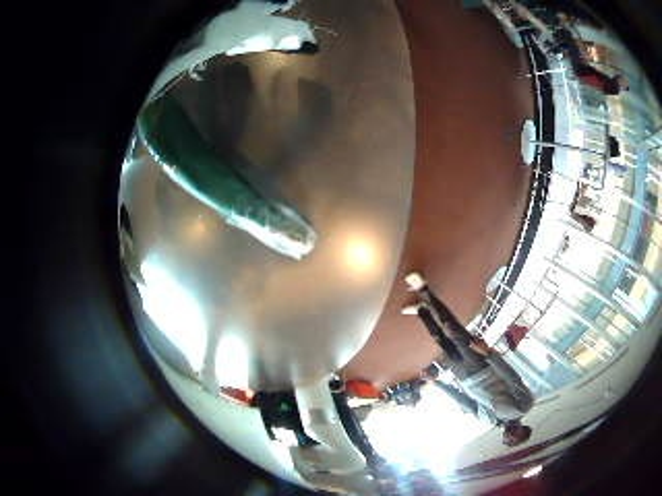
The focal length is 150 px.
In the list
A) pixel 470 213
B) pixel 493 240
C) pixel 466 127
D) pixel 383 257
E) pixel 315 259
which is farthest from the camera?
pixel 493 240

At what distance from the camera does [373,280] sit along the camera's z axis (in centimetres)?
12.8

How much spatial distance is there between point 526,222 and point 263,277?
2.979 metres

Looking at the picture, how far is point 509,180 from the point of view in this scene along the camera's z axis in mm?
1485

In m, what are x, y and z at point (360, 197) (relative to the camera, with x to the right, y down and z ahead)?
(-0.024, -0.014, 0.098)

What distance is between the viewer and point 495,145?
1.195m

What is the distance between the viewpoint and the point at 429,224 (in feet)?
3.660

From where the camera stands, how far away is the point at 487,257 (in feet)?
5.860

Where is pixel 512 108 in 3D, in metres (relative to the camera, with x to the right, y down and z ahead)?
(1.222, -1.175, 1.175)

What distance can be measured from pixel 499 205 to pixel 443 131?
1.115 m

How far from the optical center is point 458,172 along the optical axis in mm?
1080

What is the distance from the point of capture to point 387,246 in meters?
0.122

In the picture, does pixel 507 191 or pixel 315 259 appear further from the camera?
pixel 507 191

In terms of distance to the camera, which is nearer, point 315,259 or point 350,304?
point 315,259

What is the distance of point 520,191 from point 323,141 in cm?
235.2

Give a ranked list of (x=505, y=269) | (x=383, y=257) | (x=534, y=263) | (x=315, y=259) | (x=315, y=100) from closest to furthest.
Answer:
1. (x=315, y=100)
2. (x=315, y=259)
3. (x=383, y=257)
4. (x=534, y=263)
5. (x=505, y=269)

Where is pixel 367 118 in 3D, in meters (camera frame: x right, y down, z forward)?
(-0.018, -0.059, 0.080)

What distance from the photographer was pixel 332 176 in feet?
0.278

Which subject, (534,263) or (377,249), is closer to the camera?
(377,249)

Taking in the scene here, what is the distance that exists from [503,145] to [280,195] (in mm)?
1779

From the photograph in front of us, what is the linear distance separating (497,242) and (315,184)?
2.215 meters

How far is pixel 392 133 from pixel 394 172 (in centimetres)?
2.6

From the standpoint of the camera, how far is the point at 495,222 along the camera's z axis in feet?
5.215
